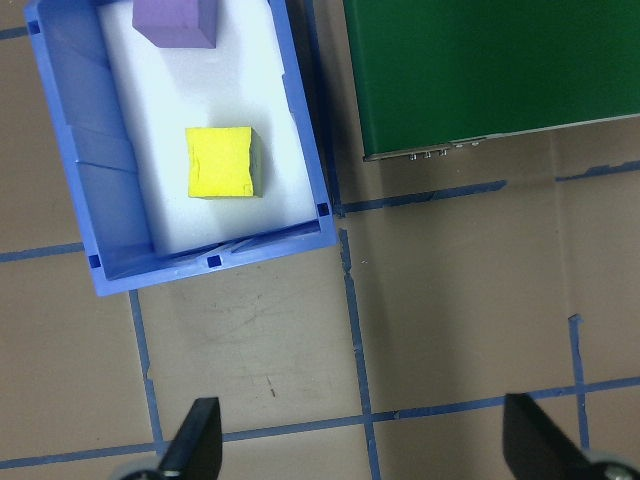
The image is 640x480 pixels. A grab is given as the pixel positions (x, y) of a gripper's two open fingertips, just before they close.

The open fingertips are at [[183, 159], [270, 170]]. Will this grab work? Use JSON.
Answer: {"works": true}

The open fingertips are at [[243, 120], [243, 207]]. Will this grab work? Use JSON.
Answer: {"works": true}

